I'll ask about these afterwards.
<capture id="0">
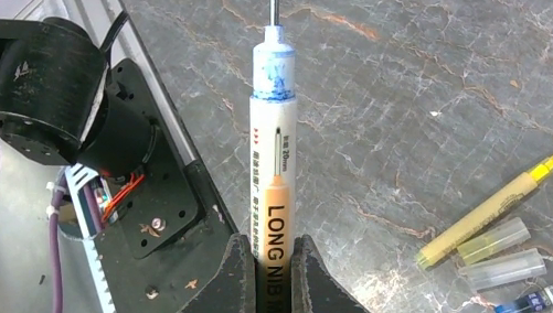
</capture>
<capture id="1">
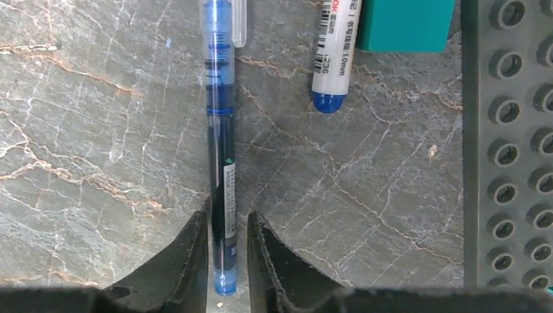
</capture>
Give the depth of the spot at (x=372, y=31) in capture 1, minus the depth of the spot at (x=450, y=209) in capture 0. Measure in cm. -16.4 centimetres
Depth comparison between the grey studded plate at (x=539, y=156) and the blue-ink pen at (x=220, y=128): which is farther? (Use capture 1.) the grey studded plate
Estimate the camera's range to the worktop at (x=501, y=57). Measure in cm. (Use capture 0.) 31.1 centimetres
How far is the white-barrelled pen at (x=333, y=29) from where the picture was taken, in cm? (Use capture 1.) 12.4 centimetres
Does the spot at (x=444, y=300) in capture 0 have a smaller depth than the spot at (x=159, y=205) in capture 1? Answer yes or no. no
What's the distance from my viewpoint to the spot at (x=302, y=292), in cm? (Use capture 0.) 9.6 centimetres
